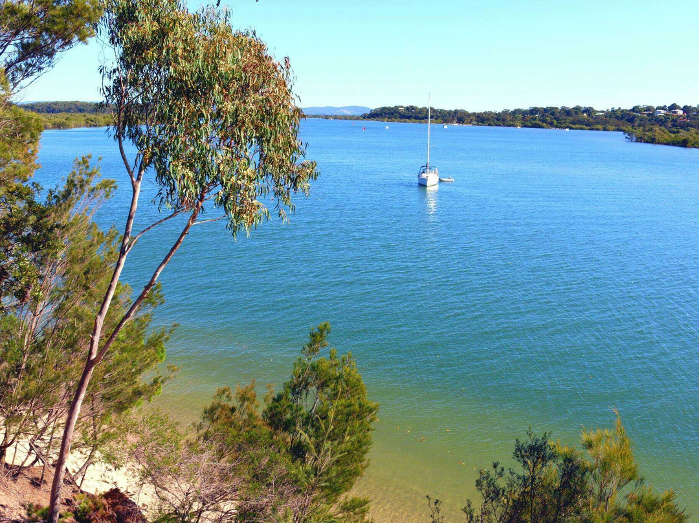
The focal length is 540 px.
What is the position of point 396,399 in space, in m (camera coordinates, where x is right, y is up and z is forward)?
(1.79, -5.24, 20.62)

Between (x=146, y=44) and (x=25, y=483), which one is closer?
(x=146, y=44)

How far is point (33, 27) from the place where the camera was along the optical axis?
433 inches

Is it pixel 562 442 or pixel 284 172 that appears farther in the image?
pixel 562 442

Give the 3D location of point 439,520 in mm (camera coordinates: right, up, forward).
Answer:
(2479, -7118, 14859)

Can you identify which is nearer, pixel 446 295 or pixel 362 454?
pixel 362 454

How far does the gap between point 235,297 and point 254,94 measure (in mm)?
20865

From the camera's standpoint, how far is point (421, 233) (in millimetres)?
44281

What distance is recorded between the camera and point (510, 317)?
27.3 meters

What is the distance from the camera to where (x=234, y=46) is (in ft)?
29.9

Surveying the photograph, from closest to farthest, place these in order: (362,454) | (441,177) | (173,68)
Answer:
(173,68)
(362,454)
(441,177)

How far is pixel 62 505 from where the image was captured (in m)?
11.3

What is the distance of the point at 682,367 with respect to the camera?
22.8 m

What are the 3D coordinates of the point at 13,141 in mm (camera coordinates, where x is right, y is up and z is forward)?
(-6744, 2413, 10875)

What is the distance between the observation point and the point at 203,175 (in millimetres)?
9078

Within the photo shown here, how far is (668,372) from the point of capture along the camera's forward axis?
22.4m

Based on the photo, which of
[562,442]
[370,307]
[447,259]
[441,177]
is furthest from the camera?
[441,177]

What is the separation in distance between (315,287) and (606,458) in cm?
2202

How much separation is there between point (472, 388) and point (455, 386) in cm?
68

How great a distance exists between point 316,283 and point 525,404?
14517mm

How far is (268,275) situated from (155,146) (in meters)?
23.6

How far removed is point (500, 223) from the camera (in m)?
48.3

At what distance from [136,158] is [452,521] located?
12.4m
